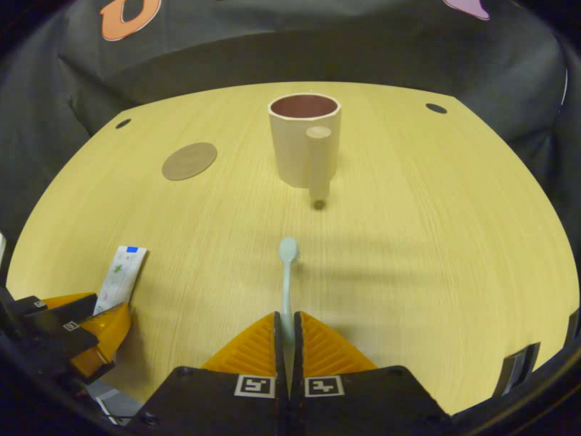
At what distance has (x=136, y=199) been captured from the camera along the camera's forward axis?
0.948 ft

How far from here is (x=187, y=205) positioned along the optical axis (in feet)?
0.893

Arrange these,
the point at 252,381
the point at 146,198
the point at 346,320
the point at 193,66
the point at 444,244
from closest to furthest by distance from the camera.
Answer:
the point at 252,381
the point at 346,320
the point at 444,244
the point at 146,198
the point at 193,66

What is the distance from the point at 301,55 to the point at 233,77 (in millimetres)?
201

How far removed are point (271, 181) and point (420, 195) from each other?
191 mm

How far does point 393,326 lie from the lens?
0.168 meters

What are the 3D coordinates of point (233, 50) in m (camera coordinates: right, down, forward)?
(-0.150, -0.493, 0.438)

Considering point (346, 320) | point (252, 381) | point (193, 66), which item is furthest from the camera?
point (193, 66)

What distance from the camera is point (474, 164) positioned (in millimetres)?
290

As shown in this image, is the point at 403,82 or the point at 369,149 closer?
the point at 369,149

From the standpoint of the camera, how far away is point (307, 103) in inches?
10.01

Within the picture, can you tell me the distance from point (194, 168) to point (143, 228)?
0.412ft

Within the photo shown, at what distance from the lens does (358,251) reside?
219 millimetres

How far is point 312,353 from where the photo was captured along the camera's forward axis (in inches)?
3.62

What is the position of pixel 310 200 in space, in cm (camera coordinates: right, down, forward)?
(2.3, -2.2, 26.5)

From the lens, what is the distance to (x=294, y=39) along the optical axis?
1.333 feet

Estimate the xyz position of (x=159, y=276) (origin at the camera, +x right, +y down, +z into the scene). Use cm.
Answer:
(-14.1, 7.2, 21.2)

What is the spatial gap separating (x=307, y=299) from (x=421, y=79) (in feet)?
2.234

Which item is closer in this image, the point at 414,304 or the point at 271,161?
the point at 414,304

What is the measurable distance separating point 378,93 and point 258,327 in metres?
0.605

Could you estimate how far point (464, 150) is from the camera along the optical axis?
0.314 m

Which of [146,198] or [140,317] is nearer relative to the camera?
[140,317]

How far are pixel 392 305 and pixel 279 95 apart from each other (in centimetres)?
52.2
